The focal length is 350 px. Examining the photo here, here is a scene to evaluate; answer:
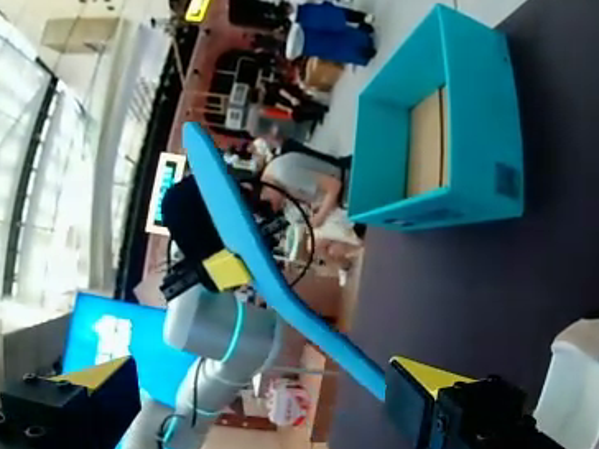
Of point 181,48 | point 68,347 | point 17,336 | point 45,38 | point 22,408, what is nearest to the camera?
point 22,408

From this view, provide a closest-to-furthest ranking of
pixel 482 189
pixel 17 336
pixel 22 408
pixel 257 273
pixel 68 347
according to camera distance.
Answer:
pixel 22 408 < pixel 257 273 < pixel 482 189 < pixel 68 347 < pixel 17 336

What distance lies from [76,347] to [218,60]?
6.512m

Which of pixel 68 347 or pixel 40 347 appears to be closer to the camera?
pixel 68 347

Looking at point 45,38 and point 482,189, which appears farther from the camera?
point 45,38

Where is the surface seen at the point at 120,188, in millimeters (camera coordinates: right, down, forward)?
(-3629, -773, 6410)

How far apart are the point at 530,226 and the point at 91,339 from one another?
163.4 centimetres

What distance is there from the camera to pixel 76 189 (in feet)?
17.865

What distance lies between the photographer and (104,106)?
17.841ft

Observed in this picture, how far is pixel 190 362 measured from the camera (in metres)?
1.397

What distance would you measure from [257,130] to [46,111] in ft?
13.091

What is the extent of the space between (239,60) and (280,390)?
6087 millimetres

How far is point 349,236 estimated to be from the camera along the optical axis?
7.055ft

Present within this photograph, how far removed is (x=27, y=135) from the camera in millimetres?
4555

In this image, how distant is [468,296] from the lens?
49.8 cm

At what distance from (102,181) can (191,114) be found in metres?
2.284

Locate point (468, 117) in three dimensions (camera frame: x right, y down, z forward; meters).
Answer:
(0.217, -0.136, 0.391)

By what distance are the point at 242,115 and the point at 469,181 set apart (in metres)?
5.416

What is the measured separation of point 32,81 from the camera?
14.400ft

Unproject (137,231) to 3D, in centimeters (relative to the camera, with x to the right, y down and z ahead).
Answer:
(-330.7, 11.9, 656.4)

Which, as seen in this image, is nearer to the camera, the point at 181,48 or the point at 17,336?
the point at 17,336

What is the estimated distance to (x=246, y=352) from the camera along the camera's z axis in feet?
1.553

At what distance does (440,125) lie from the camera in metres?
0.638
